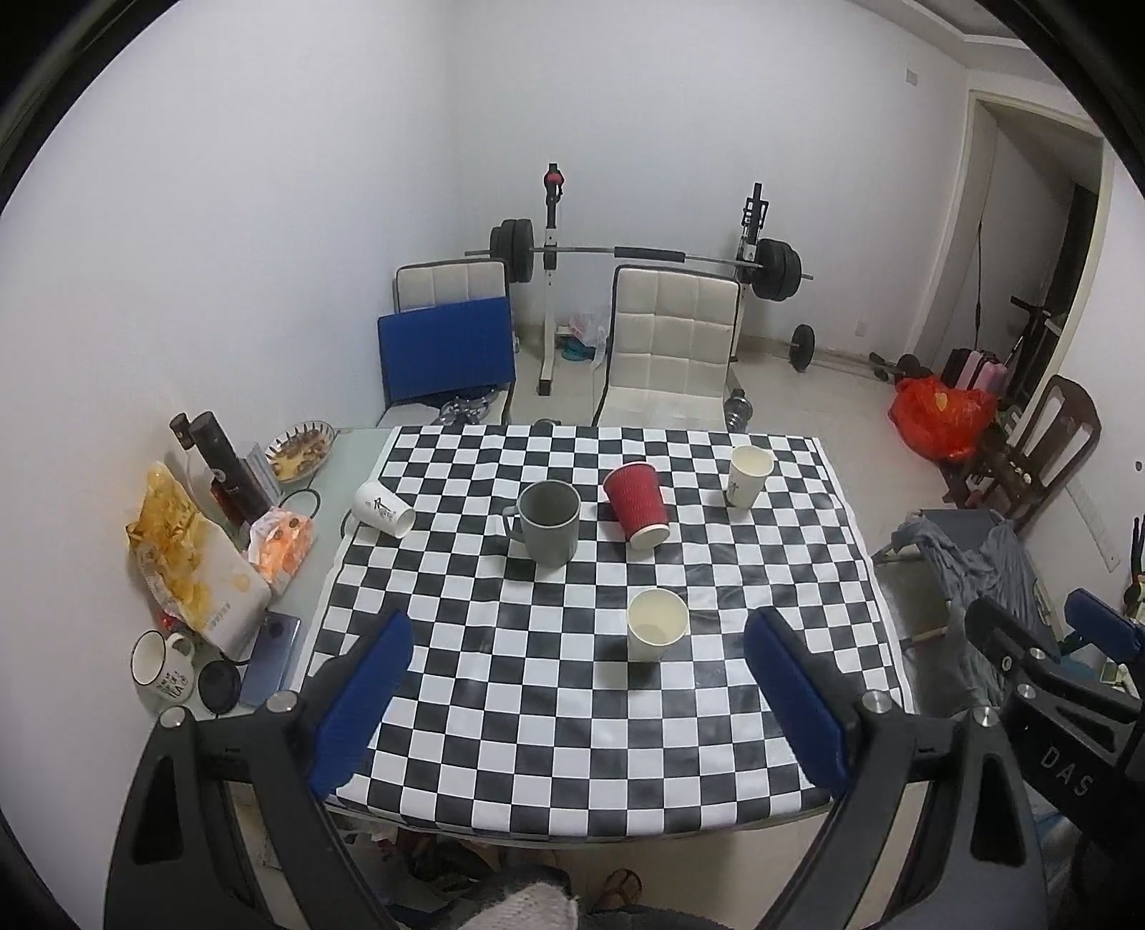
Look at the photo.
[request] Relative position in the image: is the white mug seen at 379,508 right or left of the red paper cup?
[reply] left
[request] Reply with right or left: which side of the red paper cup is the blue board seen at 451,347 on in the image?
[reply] left
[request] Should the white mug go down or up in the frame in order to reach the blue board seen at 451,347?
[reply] up
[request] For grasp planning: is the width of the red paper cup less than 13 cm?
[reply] yes
